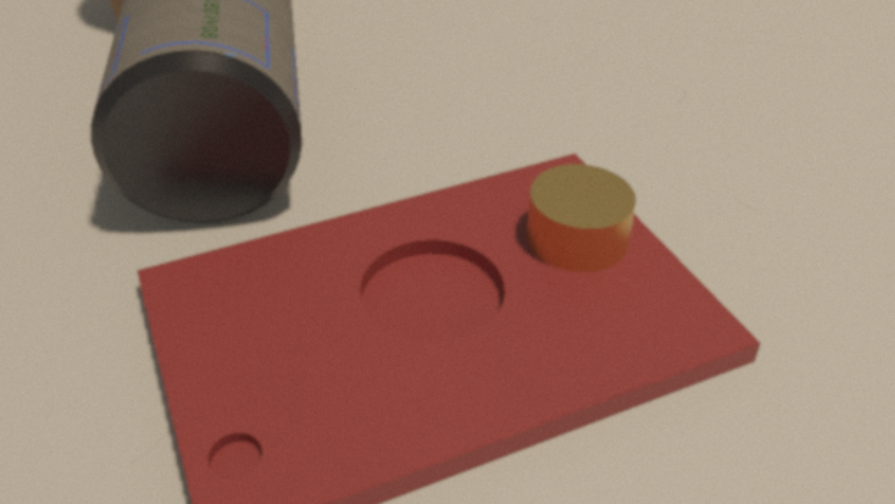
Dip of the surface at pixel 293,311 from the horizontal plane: 0°
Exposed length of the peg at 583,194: 1.8 centimetres
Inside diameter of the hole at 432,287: 4.4 centimetres
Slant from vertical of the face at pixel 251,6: 52°
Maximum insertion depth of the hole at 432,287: 0.6 centimetres
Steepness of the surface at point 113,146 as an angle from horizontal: 90°
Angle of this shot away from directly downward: 48°
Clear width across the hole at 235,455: 1.3 centimetres
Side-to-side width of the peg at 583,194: 3.2 centimetres
